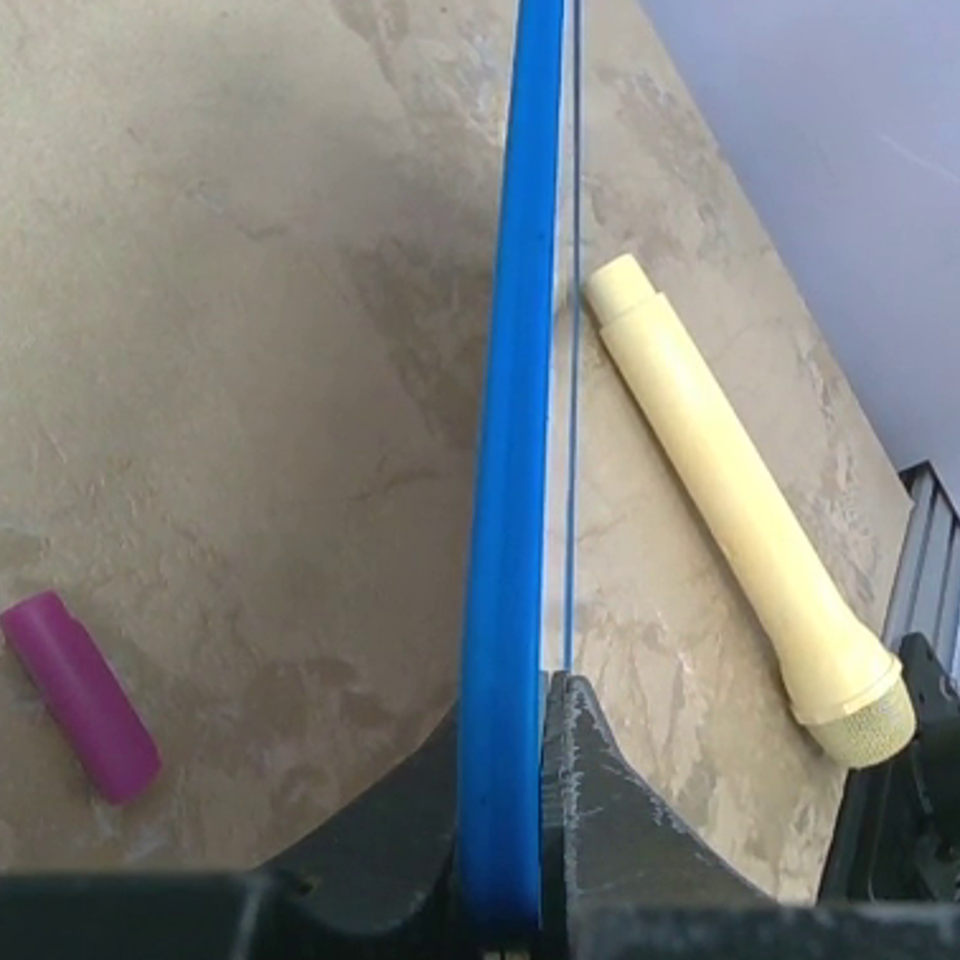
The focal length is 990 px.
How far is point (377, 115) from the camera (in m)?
0.336
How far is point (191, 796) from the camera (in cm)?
20.2
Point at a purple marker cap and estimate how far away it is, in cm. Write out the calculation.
Position in the image: (57, 651)
Edge pixels: (26, 601), (141, 790)
Size in pixels = √((141 - 26)² + (790 - 601)²) = 221 px
Actual size ≈ 4.1 cm
Depth = focal length · actual size / size in pixels = 990 · 4.1 / 221 = 18.4 cm
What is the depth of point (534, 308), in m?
0.086
